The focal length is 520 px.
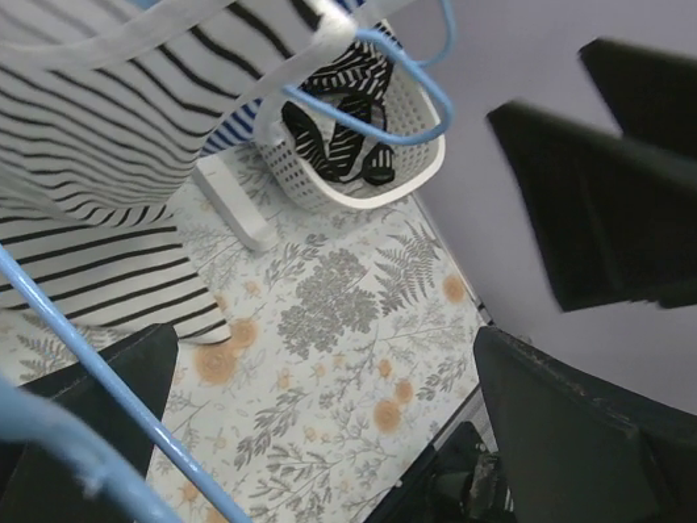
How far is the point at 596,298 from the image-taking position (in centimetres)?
19.3

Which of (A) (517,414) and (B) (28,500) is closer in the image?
(B) (28,500)

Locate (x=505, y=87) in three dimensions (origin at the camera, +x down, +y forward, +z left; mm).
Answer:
(-211, 636, -190)

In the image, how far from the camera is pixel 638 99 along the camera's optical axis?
24.6cm

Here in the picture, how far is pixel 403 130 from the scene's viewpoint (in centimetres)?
69.3

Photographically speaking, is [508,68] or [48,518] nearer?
[48,518]

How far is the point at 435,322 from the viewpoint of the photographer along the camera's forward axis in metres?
0.69

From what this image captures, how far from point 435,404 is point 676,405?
0.32 m

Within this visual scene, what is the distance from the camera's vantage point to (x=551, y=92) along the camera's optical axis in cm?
60.5

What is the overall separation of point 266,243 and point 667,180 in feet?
1.38

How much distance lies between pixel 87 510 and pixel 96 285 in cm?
39.8

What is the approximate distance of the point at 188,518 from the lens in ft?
1.46

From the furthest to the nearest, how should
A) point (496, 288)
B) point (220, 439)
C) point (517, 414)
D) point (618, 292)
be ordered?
point (496, 288)
point (220, 439)
point (618, 292)
point (517, 414)

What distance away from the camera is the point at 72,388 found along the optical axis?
3.64 inches

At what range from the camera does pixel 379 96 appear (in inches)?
20.74

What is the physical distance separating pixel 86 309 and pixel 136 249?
0.238 feet

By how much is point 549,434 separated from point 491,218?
2.153 feet

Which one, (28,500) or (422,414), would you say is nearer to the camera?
(28,500)

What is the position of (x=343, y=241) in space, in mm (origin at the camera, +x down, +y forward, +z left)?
(-25, 636, 6)

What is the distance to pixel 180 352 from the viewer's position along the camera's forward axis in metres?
0.48

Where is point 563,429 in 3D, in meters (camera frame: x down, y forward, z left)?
(0.031, 0.095, -0.040)

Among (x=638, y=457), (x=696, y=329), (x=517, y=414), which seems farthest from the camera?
(x=696, y=329)

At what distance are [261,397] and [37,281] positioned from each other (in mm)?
232
